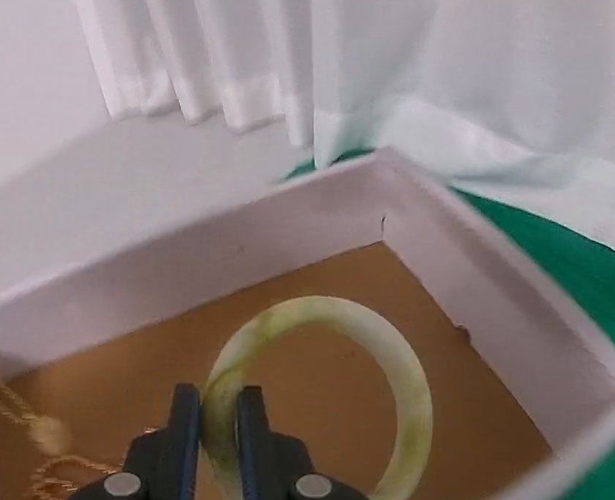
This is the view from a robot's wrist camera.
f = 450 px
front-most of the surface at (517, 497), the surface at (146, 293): The surface at (517, 497)
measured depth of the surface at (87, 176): 70 centimetres
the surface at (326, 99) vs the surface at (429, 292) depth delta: 13 centimetres
